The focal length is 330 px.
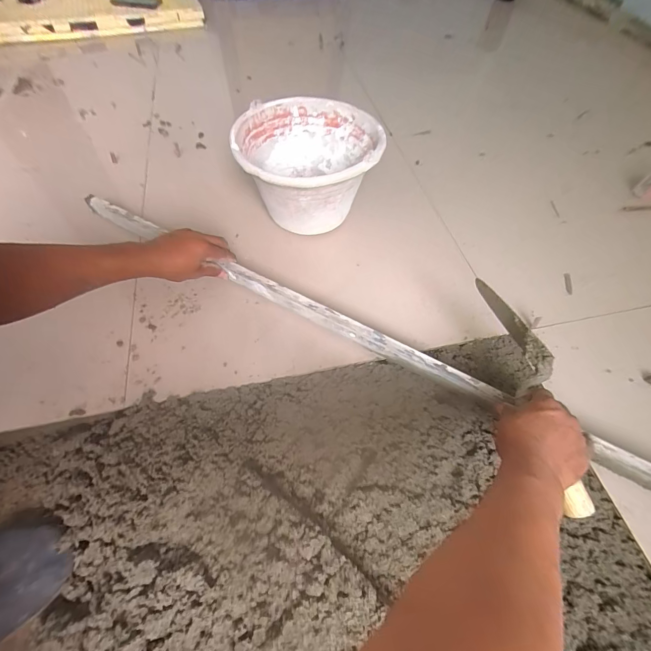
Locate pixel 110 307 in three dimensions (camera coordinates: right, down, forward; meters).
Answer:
(-0.347, -0.029, 0.538)

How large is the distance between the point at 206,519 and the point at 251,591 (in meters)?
0.091

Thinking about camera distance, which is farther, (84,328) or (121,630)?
(84,328)

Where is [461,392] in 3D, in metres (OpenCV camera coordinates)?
(0.191, 0.094, 0.467)

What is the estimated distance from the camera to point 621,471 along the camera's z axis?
0.408m

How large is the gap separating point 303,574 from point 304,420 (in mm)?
172

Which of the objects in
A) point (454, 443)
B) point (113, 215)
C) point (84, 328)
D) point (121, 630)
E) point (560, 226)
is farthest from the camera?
point (560, 226)

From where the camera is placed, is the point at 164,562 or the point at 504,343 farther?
the point at 504,343

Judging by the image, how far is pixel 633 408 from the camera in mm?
484

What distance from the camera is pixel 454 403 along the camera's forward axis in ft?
1.586

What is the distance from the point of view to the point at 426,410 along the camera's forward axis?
0.475 metres

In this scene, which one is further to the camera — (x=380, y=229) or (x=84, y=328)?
(x=380, y=229)

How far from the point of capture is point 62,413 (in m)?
0.450

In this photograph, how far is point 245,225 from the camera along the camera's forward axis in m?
0.676

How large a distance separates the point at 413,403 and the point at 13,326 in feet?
2.047

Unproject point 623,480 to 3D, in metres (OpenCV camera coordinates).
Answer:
(0.379, 0.197, 0.423)

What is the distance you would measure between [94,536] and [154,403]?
0.523ft

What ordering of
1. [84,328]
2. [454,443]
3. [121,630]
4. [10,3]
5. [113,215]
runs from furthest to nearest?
1. [10,3]
2. [113,215]
3. [84,328]
4. [454,443]
5. [121,630]

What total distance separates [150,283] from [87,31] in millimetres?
985

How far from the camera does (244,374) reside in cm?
49.4

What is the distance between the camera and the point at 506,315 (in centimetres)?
41.6

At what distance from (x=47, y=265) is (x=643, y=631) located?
0.752m

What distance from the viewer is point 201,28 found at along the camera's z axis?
1.080 meters
